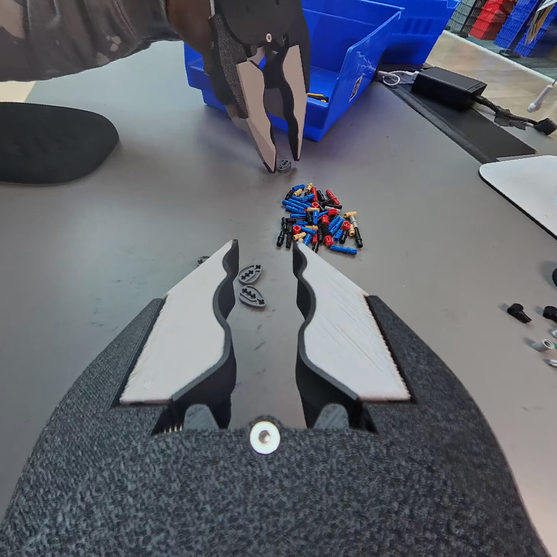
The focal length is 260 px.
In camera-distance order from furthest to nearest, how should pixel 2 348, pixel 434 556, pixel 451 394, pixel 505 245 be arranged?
pixel 505 245
pixel 2 348
pixel 451 394
pixel 434 556

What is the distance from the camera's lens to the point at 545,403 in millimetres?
184

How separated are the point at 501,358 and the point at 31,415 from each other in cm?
30.6

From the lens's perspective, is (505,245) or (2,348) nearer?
(2,348)

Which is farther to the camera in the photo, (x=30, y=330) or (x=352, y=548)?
(x=30, y=330)

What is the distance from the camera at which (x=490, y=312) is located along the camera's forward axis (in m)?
0.221

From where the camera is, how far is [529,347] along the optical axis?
0.207 metres

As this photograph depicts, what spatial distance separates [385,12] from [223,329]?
582 millimetres

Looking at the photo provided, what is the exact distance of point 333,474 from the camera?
4.9cm

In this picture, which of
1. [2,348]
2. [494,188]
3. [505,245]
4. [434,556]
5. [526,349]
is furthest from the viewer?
[494,188]

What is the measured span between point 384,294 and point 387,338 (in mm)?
149

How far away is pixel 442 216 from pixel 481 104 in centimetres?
34.1

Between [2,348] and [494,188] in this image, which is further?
[494,188]

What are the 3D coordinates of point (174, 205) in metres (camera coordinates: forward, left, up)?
(0.251, 0.103, 0.073)

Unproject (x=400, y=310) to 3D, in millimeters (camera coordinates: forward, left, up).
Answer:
(213, -96, -24)

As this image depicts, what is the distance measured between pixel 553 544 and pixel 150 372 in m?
0.217

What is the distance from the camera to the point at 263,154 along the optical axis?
26.9 cm

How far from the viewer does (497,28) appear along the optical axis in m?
3.607

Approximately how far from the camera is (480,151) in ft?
1.235

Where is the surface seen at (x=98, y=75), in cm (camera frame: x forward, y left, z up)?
(39.7, 29.2, 32.8)

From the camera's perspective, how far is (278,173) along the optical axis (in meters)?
0.299

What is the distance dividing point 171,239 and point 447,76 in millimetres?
567

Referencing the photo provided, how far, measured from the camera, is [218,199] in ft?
0.861
